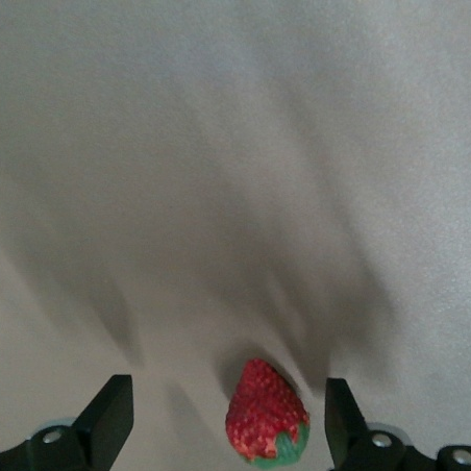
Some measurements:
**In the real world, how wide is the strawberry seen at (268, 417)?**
3.1 centimeters

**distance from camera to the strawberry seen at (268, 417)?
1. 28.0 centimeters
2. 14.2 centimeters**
2

